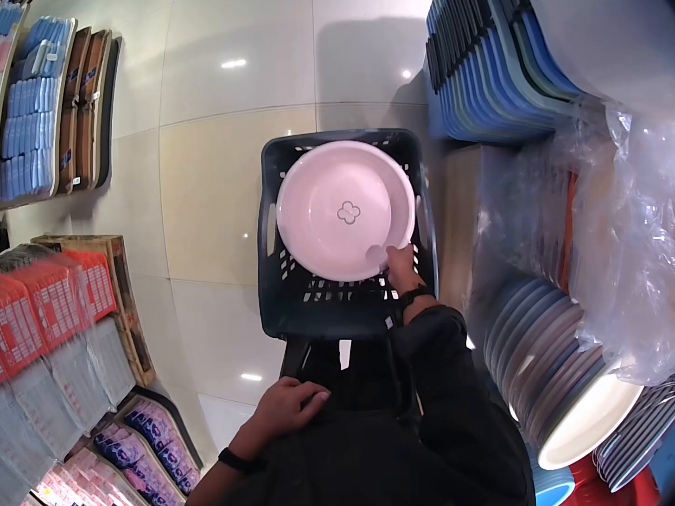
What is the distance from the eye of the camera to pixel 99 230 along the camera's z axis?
1238 millimetres

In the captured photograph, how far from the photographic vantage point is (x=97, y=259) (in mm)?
1056

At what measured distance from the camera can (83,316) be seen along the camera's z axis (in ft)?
3.027

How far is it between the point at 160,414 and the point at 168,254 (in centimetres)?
109.4

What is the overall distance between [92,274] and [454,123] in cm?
161.4

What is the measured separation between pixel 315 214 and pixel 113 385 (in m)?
1.497

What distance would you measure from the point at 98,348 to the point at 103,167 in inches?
38.49

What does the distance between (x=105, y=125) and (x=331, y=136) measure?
131.3 cm

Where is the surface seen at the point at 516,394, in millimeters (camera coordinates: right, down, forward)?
(411, 314, 488)

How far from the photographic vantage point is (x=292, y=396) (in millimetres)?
387

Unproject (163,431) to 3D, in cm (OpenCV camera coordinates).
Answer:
(-109.2, 119.1, 132.8)

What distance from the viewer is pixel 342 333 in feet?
2.038

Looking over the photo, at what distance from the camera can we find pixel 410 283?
1.741ft

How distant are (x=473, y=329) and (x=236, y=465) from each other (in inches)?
30.21

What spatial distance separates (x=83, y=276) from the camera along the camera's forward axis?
955mm

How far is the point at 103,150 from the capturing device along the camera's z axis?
41.52 inches

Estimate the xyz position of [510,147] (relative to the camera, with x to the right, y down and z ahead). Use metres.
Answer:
(0.438, -0.254, 0.577)

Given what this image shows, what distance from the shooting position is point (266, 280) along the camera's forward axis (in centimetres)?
61.8
